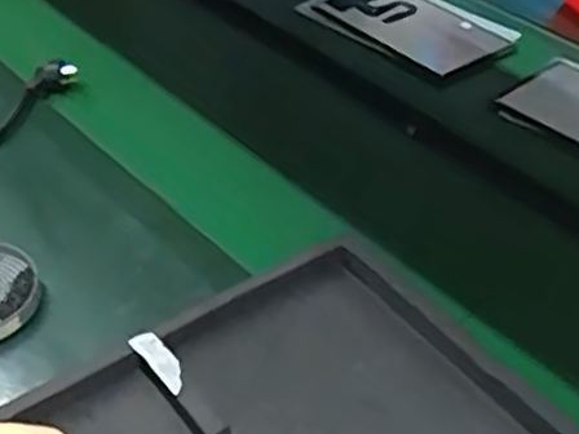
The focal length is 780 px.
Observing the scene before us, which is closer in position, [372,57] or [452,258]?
[452,258]

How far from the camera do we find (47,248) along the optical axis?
0.757 meters

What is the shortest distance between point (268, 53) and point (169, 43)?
212 mm

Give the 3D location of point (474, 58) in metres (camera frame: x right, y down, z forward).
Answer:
(0.254, -0.214, 1.099)

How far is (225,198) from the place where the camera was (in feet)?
2.777

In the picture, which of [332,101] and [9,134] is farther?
[332,101]

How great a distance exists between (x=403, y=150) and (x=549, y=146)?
17.4 cm

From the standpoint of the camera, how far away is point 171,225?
0.772 meters

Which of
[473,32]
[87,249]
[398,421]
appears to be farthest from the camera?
[473,32]

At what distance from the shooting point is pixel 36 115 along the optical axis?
0.910m

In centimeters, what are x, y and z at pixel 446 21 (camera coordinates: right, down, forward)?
(22.7, -28.1, 116.7)

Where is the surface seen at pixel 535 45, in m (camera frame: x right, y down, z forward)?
(0.346, -0.238, 1.131)

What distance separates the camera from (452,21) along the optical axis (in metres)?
1.162

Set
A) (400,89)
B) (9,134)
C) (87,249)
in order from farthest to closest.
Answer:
1. (400,89)
2. (9,134)
3. (87,249)

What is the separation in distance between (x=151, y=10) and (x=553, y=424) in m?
0.953

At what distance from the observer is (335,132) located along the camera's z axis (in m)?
1.106

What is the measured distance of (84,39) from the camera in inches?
42.06

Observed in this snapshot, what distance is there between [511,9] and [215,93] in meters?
0.470

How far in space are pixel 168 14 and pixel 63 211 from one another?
0.550 m

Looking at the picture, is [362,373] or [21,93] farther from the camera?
[21,93]

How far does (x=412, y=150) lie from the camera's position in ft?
3.230

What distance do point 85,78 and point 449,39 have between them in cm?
49.6

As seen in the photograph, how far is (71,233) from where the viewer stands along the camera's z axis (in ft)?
2.542
